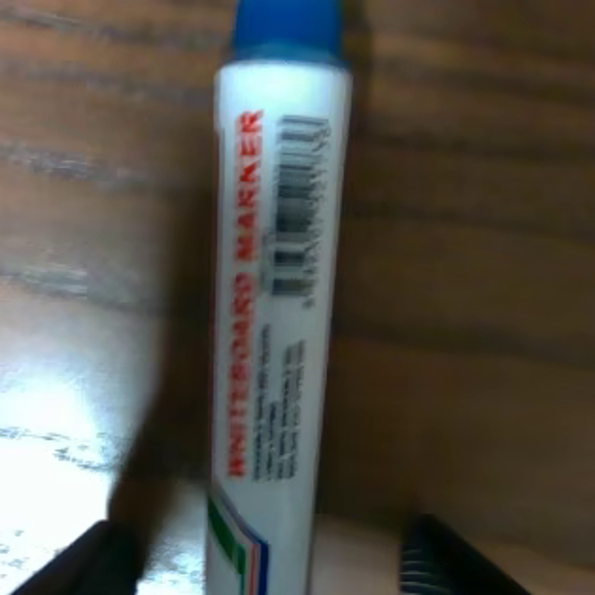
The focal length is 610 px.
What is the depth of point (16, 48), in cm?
8.1
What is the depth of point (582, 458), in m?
0.094
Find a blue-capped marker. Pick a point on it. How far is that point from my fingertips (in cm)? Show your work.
Where the fingertips would meet: at (261, 562), depth ≈ 9.5 cm
Blue-capped marker: at (282, 76), depth ≈ 6.8 cm
Ahead = object depth - fingertip depth = 6.8 - 9.5 = -2.7 cm
Right of the fingertips ≈ 0.2 cm
Down from the fingertips ≈ -6.4 cm
Total distance = √(ahead² + right² + down²) = √((-2.7)² + 0.2² + (-6.4)²) = 6.9 cm
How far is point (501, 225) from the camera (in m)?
0.086
